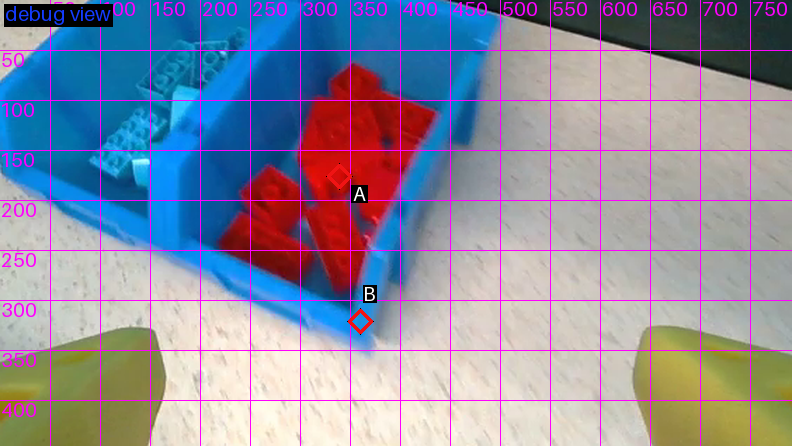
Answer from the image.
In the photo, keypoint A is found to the left of the gripper.
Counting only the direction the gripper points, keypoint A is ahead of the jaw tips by 30.1 centimetres.
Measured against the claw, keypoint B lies left.
